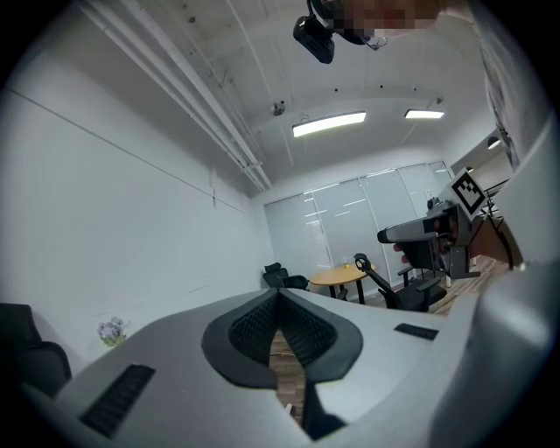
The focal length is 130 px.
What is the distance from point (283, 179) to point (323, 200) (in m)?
1.02

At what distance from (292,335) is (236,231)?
2.05 meters

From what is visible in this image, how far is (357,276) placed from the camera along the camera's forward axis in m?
1.45

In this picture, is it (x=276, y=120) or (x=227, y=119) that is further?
(x=276, y=120)

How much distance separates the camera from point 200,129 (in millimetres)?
1596

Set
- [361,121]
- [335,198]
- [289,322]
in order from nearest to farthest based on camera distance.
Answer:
1. [289,322]
2. [361,121]
3. [335,198]

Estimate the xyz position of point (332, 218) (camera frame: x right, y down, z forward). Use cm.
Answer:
(110.7, -11.7, 254.7)

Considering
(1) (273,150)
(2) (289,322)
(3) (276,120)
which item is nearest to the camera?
(2) (289,322)

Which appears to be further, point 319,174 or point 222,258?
point 319,174

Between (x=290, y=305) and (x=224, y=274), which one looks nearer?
(x=290, y=305)

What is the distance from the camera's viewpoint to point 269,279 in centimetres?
227.4

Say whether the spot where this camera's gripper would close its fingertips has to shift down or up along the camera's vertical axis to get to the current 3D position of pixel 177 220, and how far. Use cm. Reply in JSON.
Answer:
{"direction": "up", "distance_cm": 8.2}

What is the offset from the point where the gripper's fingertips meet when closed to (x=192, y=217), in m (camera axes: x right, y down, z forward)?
(-0.871, -0.121, 1.095)

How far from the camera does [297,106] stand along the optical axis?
1.94 m

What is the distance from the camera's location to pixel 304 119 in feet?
6.82

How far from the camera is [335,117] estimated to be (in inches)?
58.54

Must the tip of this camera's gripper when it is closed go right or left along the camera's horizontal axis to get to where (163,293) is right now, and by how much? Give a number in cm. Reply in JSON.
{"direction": "left", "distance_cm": 81.7}

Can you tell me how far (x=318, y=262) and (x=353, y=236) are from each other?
2.896 feet

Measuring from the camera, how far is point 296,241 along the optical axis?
8.672 feet

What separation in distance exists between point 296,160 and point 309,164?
33.4cm

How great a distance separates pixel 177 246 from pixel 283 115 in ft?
8.54

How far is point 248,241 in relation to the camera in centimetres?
234.6

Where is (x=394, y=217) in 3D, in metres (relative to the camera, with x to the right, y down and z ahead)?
(2.413, -0.139, 2.225)

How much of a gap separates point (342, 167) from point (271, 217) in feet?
6.41

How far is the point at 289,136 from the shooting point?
2.54 m

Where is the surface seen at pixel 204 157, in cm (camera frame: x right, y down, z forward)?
(-103.9, -94.8, 160.5)

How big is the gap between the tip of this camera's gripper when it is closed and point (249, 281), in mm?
2081
